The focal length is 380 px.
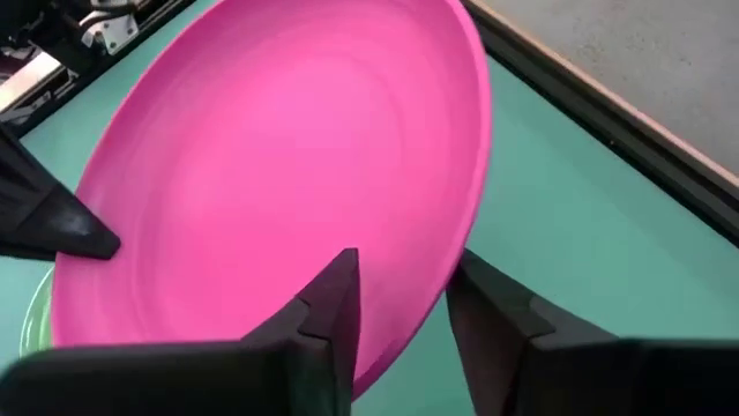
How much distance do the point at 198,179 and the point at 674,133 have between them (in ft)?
0.977

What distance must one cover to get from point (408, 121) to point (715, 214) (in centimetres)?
21.8

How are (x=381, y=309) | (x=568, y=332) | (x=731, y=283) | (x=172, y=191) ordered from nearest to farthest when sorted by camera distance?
1. (x=568, y=332)
2. (x=381, y=309)
3. (x=172, y=191)
4. (x=731, y=283)

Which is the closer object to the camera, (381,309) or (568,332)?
(568,332)

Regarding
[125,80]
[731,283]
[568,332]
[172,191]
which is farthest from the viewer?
[125,80]

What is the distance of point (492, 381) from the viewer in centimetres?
7.5

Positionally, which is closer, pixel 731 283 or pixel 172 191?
pixel 172 191

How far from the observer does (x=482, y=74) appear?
103 millimetres

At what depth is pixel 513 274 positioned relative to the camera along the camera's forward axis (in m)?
0.257

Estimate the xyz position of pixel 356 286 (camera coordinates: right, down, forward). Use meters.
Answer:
(-0.002, 0.017, 0.084)

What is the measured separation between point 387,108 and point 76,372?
0.422ft

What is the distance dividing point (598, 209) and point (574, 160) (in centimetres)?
4.1

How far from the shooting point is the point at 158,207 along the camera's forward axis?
0.187 metres

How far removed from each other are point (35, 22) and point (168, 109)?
414 mm

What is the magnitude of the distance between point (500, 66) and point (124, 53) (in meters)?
0.544

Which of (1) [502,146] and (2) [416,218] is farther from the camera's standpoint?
(1) [502,146]

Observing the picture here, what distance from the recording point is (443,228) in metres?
0.113

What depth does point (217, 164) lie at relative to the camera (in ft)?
0.603

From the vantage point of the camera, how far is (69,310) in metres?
0.157

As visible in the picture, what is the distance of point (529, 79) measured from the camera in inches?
12.00

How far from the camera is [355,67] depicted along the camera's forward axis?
0.159 m

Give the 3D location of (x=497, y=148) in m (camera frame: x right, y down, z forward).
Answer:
(0.102, -0.047, 0.295)

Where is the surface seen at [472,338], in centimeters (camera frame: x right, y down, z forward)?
(2.4, 2.9, 8.4)
